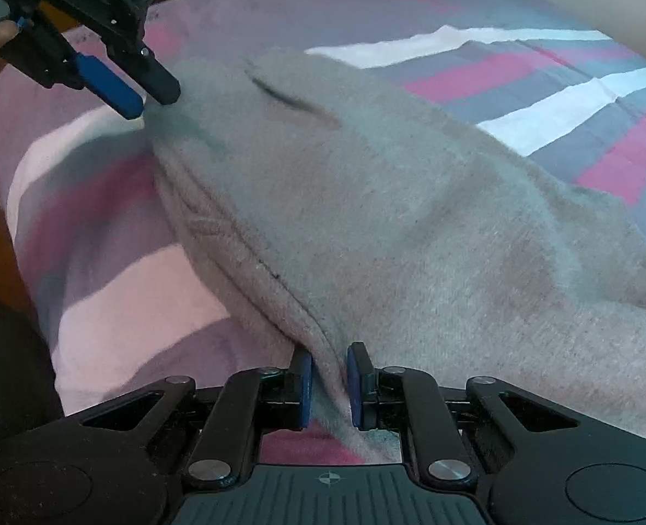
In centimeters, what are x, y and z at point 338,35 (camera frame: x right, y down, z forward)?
(1.6, -23.9, 38.8)

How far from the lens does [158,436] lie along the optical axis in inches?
2.62

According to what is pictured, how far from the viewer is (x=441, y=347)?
0.461ft

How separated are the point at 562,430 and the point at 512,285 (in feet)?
0.335

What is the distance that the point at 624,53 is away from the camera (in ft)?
2.351

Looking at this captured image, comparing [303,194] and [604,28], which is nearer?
[303,194]

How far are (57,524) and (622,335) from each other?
7.29 inches

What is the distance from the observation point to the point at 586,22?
3.888 feet

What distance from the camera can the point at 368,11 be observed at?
18.64 inches

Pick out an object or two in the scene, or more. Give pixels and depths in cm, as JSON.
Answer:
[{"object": "striped bed", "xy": [575, 95], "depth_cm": 37.8}]

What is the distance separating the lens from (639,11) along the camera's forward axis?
980mm

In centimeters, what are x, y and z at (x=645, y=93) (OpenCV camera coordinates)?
(53.3, -27.7, 48.2)

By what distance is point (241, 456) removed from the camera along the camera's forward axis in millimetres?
62

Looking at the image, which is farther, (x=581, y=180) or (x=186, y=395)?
(x=581, y=180)

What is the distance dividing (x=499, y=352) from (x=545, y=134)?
0.237m

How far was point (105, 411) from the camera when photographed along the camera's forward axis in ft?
0.242

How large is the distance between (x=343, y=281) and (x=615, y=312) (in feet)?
0.388

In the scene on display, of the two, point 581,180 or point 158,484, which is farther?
point 581,180
